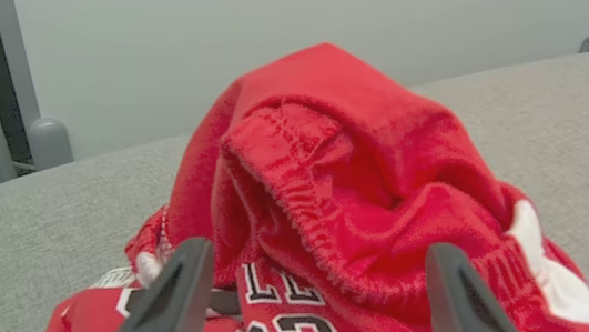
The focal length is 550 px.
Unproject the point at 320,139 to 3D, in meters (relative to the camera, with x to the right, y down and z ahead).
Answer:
(0.006, -0.007, 0.141)

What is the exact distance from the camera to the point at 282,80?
0.156 meters

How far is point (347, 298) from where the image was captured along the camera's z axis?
12.9cm

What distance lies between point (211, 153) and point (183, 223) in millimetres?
26

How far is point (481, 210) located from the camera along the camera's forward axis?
5.82 inches

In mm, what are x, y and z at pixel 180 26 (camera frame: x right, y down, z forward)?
(-129, -157, 641)

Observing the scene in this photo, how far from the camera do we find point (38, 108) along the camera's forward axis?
606mm

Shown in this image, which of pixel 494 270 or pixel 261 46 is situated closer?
pixel 494 270

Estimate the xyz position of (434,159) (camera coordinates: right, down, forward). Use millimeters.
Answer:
(39, -2, 152)

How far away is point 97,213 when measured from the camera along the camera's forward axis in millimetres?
308

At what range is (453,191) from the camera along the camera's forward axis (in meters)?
0.148

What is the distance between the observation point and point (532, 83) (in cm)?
50.2

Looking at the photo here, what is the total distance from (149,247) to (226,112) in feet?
0.192

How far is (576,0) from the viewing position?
99.7cm

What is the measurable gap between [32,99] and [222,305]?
52.1 centimetres

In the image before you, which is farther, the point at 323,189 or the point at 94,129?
the point at 94,129

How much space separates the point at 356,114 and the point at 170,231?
0.267ft

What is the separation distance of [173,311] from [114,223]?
9.07 inches

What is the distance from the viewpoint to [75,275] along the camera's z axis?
0.873ft
